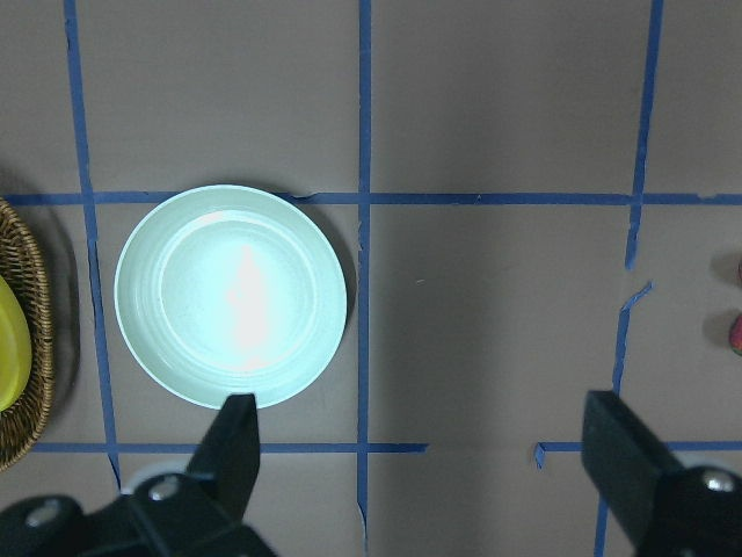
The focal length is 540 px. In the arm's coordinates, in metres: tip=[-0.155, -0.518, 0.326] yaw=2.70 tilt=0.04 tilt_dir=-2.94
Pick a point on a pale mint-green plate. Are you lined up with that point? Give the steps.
Pale mint-green plate: pixel (230, 284)
Spot straight below the gripper: (388, 255)
Offset right in the picture ≈ -0.139 m
Offset up in the picture ≈ -0.022 m
Picture right, in the arm's axes = (cos(yaw), sin(yaw)) = (cos(2.70), sin(2.70)) = (-0.904, 0.427)
Picture up, in the arm's axes = (-sin(yaw), cos(yaw)) = (-0.427, -0.904)
Move = offset right × picture right + offset up × picture up = -0.139 × (-0.904, 0.427) + (-0.022) × (-0.427, -0.904) = (0.135, -0.039) m
Target = tip + move = (-0.155, -0.518) + (0.135, -0.039) = (-0.020, -0.557) m
Length of the move = √(0.135² + (-0.039)²) = 0.141 m
Lined up (within 0.02 m)? 0.141 ≥ 0.02, so no
